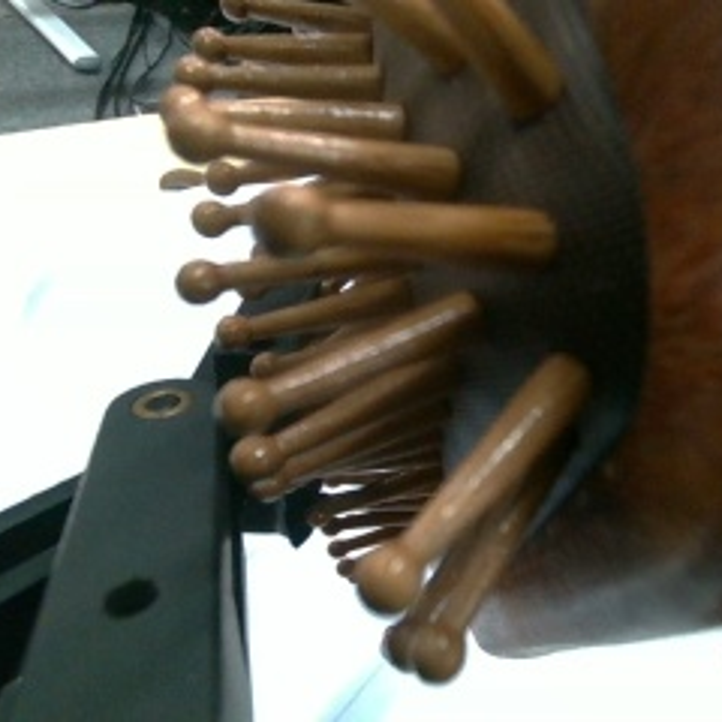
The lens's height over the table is 11.5 inches.
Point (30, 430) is 0.0 inches above the table.
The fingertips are 8.9 inches off the table.
